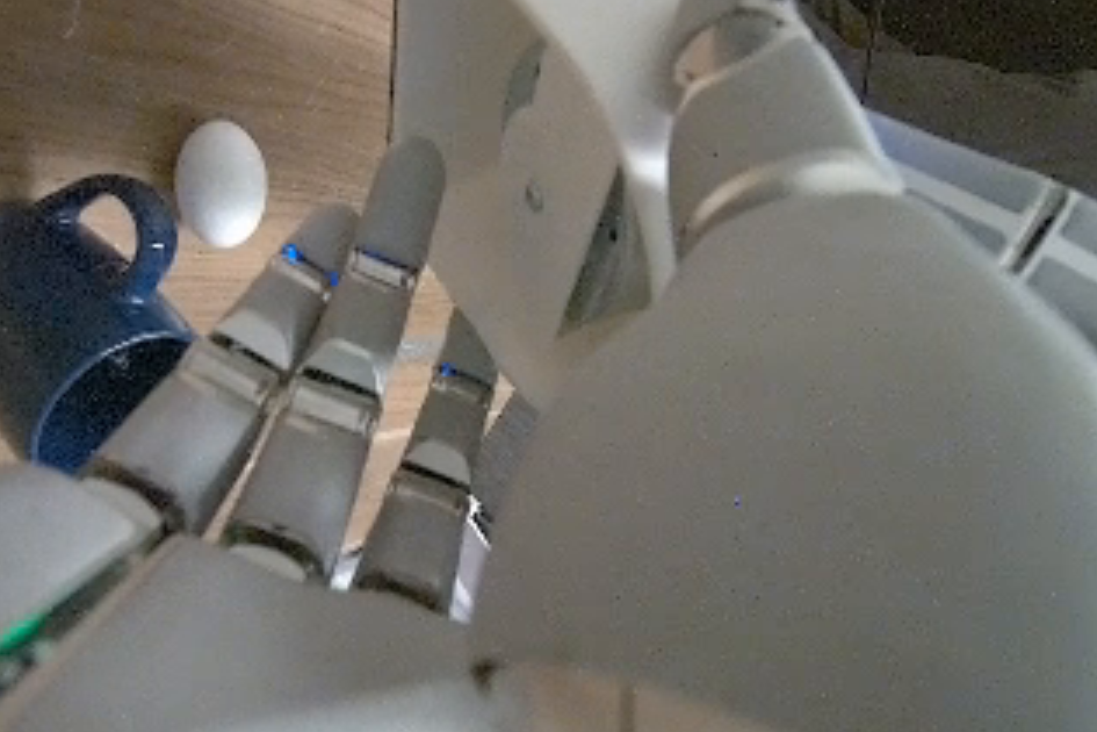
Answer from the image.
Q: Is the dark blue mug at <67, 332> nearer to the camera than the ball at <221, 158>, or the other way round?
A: dark blue mug
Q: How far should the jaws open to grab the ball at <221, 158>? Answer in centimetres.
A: 4.3
